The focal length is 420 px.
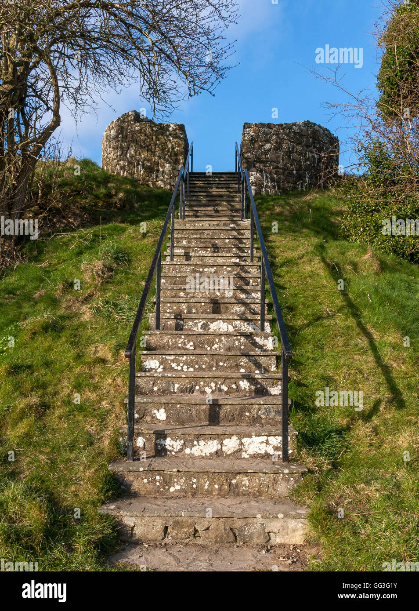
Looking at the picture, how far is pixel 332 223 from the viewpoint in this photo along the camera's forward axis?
842cm

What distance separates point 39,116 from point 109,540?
22.8 ft

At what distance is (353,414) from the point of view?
3941mm

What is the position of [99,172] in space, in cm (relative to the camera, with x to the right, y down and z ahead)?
(-267, -320, 1020)

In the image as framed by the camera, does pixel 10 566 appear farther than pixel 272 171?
No

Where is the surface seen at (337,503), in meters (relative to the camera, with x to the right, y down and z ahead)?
(0.93, 1.44, 3.07)

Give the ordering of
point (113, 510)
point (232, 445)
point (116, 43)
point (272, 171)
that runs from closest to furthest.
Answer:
point (113, 510) < point (232, 445) < point (116, 43) < point (272, 171)

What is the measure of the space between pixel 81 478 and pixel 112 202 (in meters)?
6.68

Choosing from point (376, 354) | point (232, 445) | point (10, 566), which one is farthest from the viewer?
point (376, 354)

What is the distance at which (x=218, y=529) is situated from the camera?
298 cm

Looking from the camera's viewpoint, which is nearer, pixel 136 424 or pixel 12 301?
pixel 136 424

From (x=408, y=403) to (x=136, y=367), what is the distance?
2.70 metres

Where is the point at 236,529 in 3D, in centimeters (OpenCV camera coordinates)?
(19, 159, 300)

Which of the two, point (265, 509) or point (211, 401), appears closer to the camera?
point (265, 509)

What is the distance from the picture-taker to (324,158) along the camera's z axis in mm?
6156

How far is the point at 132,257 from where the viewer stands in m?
6.62

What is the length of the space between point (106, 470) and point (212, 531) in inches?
36.5

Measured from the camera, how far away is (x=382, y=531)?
2.71 metres

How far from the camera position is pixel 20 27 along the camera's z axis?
6.48 metres

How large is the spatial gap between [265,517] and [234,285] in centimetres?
309

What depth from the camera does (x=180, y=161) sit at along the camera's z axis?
10.5 m

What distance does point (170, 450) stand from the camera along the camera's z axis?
3637 millimetres

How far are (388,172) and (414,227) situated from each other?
1.12m
